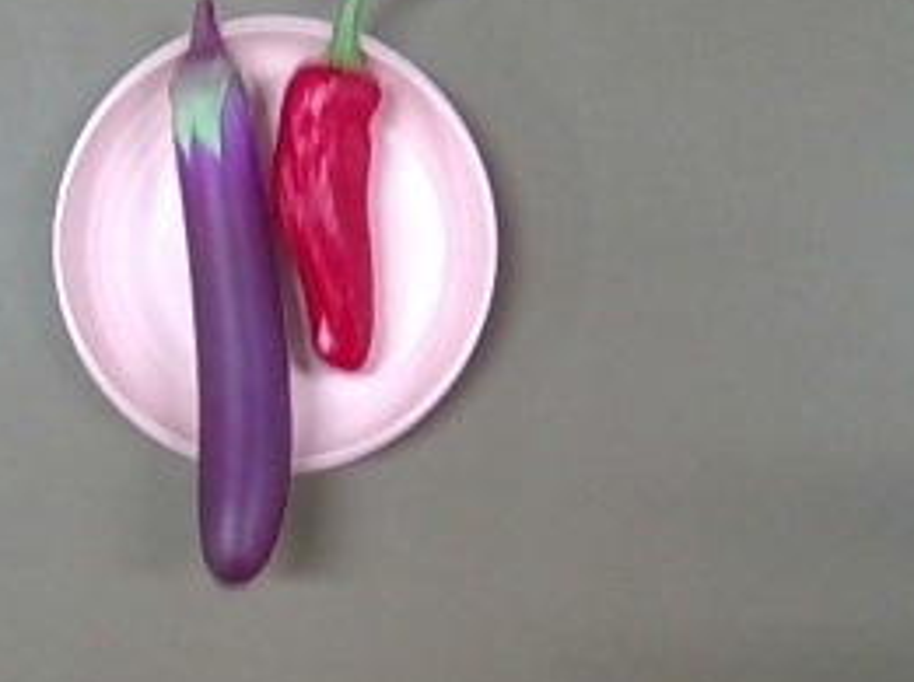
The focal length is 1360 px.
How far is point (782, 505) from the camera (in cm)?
62.0
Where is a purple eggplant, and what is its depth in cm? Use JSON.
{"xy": [218, 152], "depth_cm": 57.3}
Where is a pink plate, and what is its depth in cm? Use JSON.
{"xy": [124, 267], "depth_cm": 62.4}
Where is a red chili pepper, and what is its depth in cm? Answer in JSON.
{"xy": [320, 180], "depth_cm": 57.9}
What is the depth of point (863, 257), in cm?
60.8
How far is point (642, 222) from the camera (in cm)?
61.4
